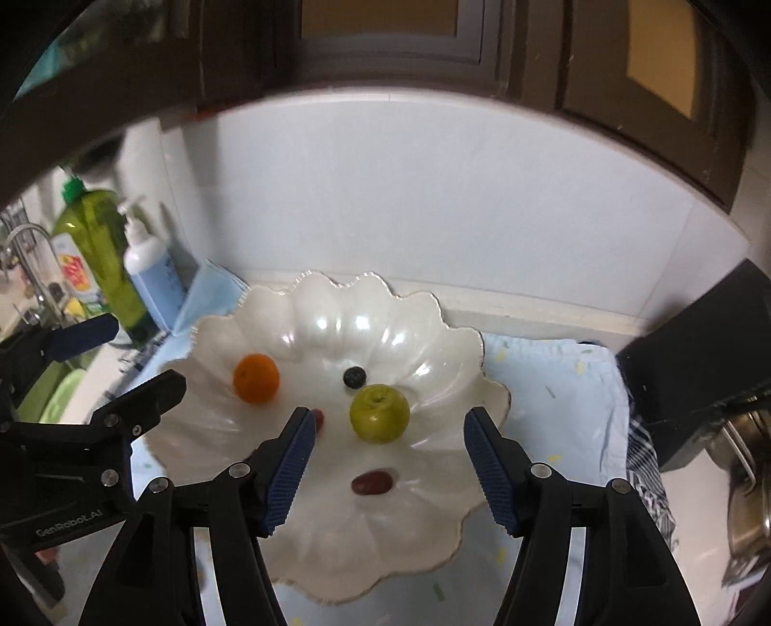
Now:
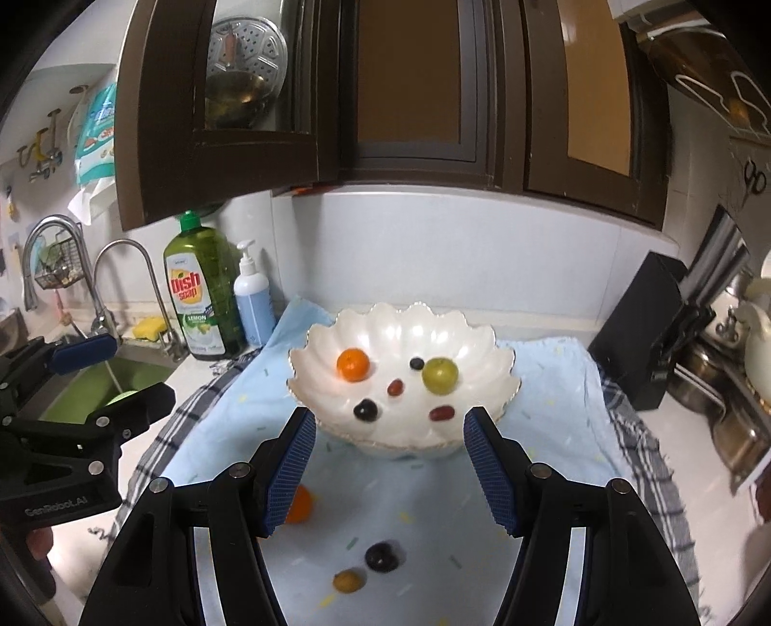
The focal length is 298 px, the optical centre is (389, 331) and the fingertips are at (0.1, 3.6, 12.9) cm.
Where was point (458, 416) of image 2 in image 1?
[399, 491]
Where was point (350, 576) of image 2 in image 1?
out of view
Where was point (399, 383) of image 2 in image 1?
[319, 415]
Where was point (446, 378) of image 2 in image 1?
[385, 426]
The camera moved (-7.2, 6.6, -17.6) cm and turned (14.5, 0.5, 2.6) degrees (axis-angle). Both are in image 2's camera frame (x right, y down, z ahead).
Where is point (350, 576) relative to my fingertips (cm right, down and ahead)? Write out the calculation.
Match in image 1: out of view, so can't triangulate
Depth ≈ 17.9 cm
Right of the camera ≈ -3.2 cm
Down from the camera ≈ 19.9 cm
Offset = (right, down, depth) - fingertips = (-3.2, 19.9, 17.9) - (0.1, 3.6, 12.9) = (-3.3, 16.3, 5.0) cm
Would the fingertips close on that exact spot? no
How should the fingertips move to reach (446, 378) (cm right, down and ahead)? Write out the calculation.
Match in image 1: (385, 426)
Lens distortion: small
Without the rotation = (385, 426) rotated by (-14.5, -0.5, -2.6) degrees = (388, 519)
Disparity in y = 519 - 378 = 141 px
Pixels from centre = 519 - 331 = 188 px
Depth = (focal length * move down - pixels from centre * move ahead) / disparity = (298 * 6.6 - 188 * (-17.6)) / 141 = (1966.8 - (-3308.8)) / 141 = 5275.6 / 141 = 37.4 cm
Right of the camera ≈ 7.3 cm
Down from the camera ≈ 6.0 cm
Offset = (right, down, depth) - fingertips = (7.3, 6.0, 37.4) - (0.1, 3.6, 12.9) = (7.2, 2.4, 24.5) cm
Would the fingertips close on that exact spot? no
